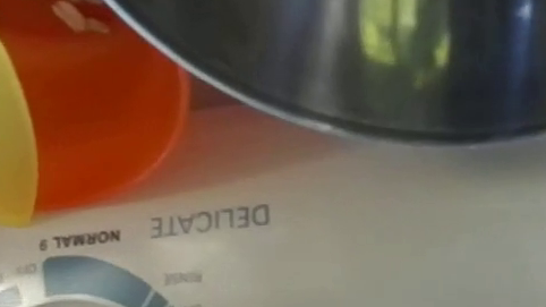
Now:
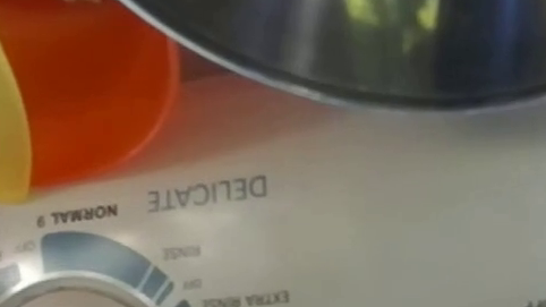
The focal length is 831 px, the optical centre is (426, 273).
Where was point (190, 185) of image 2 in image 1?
[194, 212]
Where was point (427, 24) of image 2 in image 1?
[439, 63]
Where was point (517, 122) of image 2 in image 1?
[516, 158]
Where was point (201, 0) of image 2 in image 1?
[216, 34]
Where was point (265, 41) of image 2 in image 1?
[281, 76]
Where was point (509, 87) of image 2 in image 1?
[510, 124]
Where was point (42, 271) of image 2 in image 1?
[43, 294]
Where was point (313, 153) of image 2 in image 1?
[315, 183]
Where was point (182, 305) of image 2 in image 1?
out of view
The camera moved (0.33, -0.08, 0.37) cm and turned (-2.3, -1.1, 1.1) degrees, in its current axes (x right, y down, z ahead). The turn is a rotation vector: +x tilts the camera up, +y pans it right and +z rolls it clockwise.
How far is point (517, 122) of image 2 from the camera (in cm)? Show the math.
Same point in image 1: (516, 158)
Lens distortion: small
Without the rotation = (516, 158) rotated by (2.3, 1.1, -1.1) degrees = (530, 122)
Parallax in x = 530 - 517 = 13 px
Pixels from centre = 530 - 426 = 104 px
Depth = (focal length × move right - pixels from centre × move ahead) / parallax = (831 × 0.33 - 104 × 0.37) / 13 = (274.23 - 38.48) / 13 = 235.75 / 13 = 18.1 cm
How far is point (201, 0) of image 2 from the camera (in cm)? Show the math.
Same point in image 1: (216, 34)
Lens distortion: small
Without the rotation = (216, 34) rotated by (2.3, 1.1, -1.1) degrees = (226, 3)
Parallax in x = 226 - 201 = 25 px
Pixels from centre = 226 - 426 = -200 px
Depth = (focal length × move right - pixels from centre × move ahead) / parallax = (831 × 0.33 - (-200) × 0.37) / 25 = (274.23 - (-74)) / 25 = 348.23 / 25 = 13.9 cm
